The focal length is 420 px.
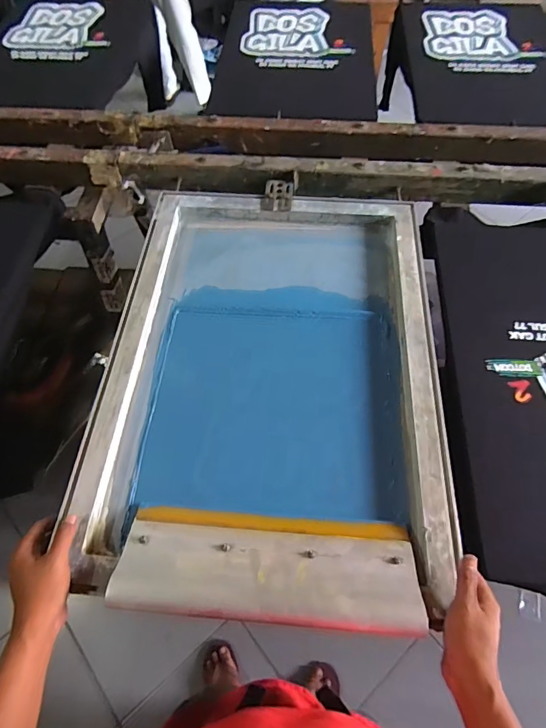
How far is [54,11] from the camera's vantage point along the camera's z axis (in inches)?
47.72

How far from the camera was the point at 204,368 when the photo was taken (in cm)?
63.8

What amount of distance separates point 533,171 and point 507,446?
54.0 centimetres

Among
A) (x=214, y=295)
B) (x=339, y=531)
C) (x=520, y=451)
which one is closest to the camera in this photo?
(x=339, y=531)

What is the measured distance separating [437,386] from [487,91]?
872mm

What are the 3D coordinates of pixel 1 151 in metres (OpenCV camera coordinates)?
(-0.539, -0.420, 0.836)

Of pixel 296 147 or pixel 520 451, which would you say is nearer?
pixel 520 451

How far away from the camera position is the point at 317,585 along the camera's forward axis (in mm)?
454

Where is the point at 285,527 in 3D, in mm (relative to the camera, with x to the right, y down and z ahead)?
(16, 204, 526)

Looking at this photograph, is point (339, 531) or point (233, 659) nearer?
point (339, 531)

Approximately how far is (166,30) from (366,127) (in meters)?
1.97

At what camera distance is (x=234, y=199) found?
31.06 inches

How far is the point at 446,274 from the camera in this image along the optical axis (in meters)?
0.75

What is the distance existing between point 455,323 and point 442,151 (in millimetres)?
429

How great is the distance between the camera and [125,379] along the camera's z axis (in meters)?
0.61

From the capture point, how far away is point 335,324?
2.218 ft

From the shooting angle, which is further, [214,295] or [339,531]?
[214,295]

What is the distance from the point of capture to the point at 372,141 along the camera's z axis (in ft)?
2.93

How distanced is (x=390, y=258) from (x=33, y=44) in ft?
3.76

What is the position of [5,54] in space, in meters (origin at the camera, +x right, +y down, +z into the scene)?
(-0.696, -0.805, 1.099)

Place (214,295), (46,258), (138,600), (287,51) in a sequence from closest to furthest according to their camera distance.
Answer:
(138,600) < (214,295) < (287,51) < (46,258)

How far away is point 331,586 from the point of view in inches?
17.83

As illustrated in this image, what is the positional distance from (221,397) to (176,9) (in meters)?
2.28
